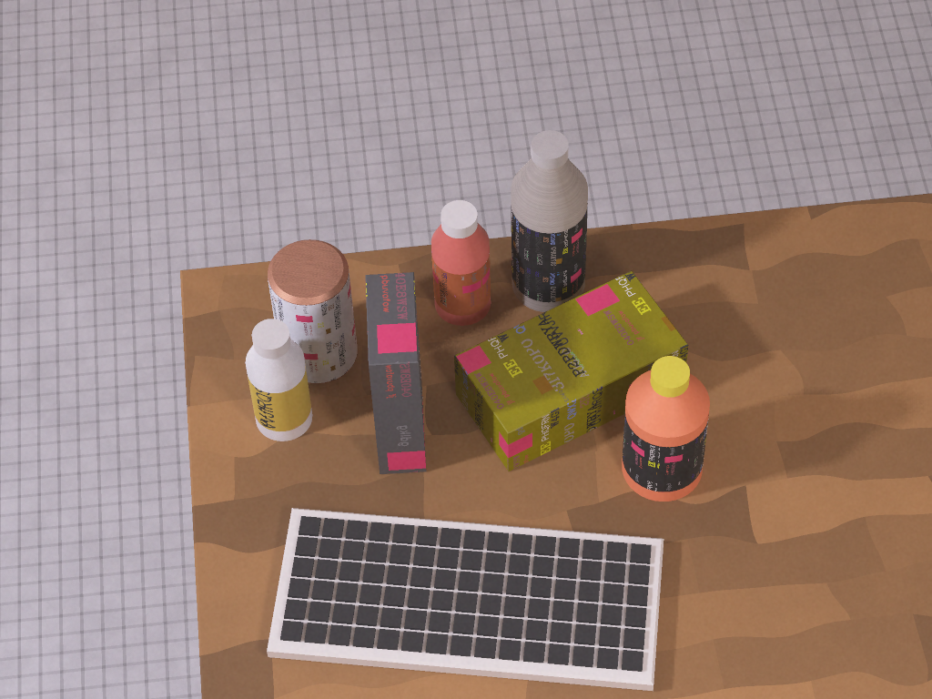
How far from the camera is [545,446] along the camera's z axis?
190.1 cm

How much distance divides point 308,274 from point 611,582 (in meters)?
0.347

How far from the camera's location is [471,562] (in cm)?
183.4

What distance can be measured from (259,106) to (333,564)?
1.640 m

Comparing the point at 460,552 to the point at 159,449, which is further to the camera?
the point at 159,449

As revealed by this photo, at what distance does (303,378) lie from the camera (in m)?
1.874

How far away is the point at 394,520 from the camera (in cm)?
186.2

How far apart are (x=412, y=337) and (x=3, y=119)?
174.3cm

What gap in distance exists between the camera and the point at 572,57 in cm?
341.7

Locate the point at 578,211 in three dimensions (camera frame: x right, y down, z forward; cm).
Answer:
(9.2, -11.3, 189.3)

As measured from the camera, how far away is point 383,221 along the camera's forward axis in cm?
325.1

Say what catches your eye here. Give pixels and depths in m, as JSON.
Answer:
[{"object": "bottle", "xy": [665, 431], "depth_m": 1.801}]

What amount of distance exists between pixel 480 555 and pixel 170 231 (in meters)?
1.511

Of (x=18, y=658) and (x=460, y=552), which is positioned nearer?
(x=460, y=552)

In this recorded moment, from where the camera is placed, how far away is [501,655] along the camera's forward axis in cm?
178.7

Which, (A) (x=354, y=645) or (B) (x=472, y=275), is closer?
(A) (x=354, y=645)

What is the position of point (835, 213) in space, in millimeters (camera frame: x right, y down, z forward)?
(327, -120, 2046)

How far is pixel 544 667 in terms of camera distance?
1.784m
